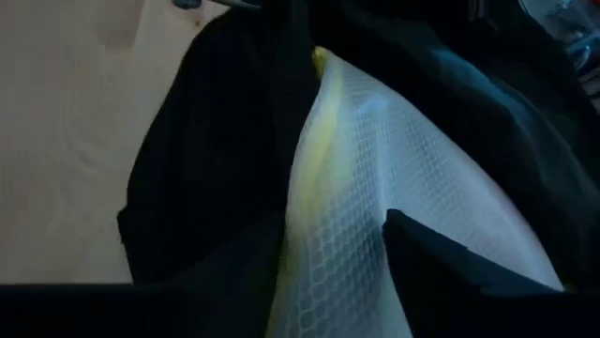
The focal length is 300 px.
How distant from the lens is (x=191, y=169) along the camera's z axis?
18.4cm

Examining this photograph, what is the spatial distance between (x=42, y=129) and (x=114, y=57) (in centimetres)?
6.4

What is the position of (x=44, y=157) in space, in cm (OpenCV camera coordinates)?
(-13.6, -0.7, 15.9)

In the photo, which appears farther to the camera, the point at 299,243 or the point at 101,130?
the point at 101,130

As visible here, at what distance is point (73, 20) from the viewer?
0.196 metres

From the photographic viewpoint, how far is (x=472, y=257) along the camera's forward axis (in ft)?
0.228

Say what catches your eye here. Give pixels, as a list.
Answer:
- backpack (234, 180)
- pouch (356, 188)

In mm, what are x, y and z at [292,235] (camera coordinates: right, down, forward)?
(-3, 20, 95)

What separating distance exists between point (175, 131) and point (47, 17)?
108 millimetres

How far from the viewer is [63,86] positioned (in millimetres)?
177

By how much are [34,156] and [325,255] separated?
0.537 feet

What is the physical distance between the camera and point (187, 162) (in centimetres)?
18.5

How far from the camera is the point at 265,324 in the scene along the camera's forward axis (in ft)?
0.273

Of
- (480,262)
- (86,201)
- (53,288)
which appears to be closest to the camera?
(53,288)

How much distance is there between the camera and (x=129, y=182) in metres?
0.171

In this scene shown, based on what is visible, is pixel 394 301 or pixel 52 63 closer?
pixel 394 301

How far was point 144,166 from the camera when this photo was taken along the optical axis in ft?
0.582

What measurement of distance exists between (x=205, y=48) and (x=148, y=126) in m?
0.070
